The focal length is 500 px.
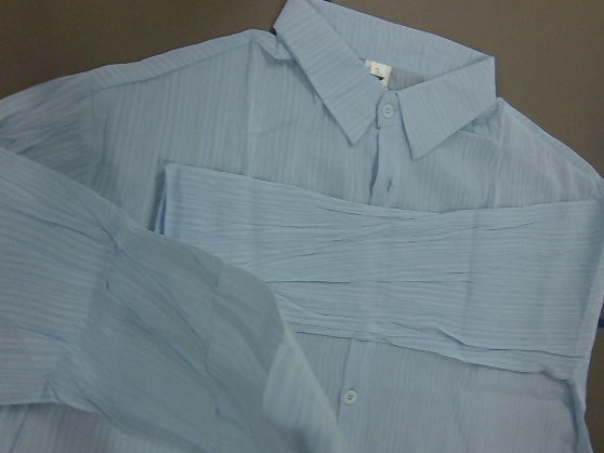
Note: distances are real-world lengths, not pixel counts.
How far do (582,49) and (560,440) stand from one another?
1.339 feet

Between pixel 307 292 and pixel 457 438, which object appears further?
pixel 457 438

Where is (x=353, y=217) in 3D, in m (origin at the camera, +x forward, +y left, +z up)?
(0.441, -0.045, 0.008)

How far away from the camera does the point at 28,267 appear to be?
32.8 centimetres

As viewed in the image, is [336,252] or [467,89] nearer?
[336,252]

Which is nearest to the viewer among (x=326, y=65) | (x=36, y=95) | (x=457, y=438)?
(x=36, y=95)

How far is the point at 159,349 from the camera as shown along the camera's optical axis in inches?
11.67

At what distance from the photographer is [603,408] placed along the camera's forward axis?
52.5 cm

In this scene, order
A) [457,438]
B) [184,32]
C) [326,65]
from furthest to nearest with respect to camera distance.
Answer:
1. [457,438]
2. [326,65]
3. [184,32]

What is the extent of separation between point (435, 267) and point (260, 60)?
242 millimetres

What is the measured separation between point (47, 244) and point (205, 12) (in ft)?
0.721

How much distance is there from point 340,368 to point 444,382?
0.343ft

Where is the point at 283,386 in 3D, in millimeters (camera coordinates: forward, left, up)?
(197, 7, -63)

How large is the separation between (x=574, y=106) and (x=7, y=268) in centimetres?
53.5

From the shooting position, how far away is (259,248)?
16.40 inches

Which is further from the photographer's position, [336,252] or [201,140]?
[336,252]

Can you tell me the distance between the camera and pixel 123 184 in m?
0.387

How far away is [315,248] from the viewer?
1.413ft

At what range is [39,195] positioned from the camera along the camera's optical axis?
1.068 ft

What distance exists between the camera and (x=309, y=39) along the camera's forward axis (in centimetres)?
42.7

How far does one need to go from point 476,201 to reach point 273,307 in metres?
0.311

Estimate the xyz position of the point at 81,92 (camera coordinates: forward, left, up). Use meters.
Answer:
(0.379, 0.164, 0.100)

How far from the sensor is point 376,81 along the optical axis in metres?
0.452
